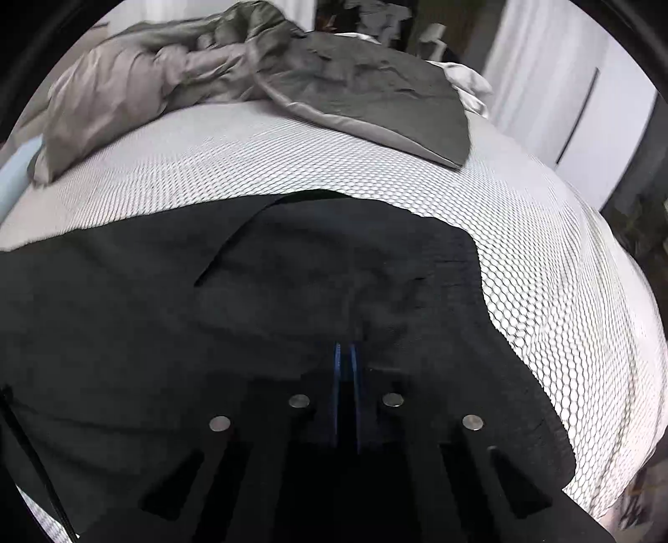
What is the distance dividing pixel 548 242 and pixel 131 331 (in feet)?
1.526

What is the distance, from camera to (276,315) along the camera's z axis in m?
0.143

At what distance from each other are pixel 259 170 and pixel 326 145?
4.96 inches

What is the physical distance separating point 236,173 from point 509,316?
0.339 meters

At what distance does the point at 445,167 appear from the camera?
1.175 feet

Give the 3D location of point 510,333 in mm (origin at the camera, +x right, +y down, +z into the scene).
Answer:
(139, 38, 179)

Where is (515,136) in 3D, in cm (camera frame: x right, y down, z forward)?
(142.9, -125.6, 149.4)

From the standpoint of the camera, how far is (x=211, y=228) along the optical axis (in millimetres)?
176

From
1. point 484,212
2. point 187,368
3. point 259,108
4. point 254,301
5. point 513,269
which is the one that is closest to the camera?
point 187,368

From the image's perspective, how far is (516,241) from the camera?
0.858 feet

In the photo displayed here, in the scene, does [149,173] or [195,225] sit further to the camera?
[149,173]

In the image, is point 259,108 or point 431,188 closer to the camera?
point 431,188

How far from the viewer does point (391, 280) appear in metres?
0.163

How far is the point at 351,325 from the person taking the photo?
5.61 inches

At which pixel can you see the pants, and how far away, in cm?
[209, 301], 14.4 cm

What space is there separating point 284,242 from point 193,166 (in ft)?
0.827

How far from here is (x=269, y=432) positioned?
0.061 metres

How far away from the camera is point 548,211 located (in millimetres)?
336
